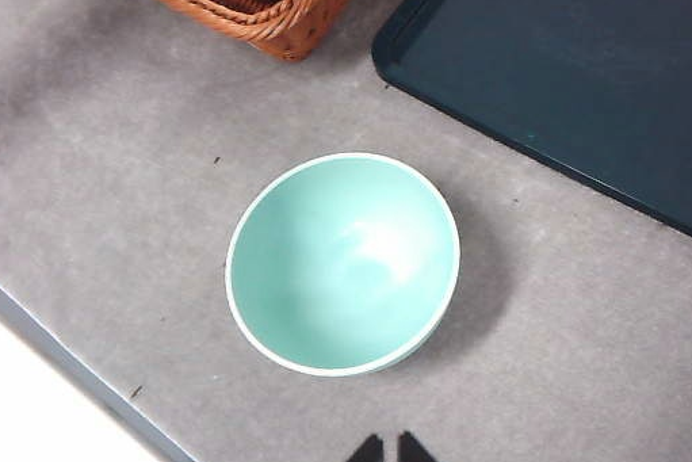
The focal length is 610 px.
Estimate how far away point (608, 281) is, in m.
0.331
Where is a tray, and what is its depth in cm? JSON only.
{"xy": [608, 92], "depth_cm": 36.3}
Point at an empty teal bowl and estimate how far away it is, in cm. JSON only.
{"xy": [343, 262], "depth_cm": 36.1}
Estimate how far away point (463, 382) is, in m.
0.329
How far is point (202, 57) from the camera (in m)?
0.441
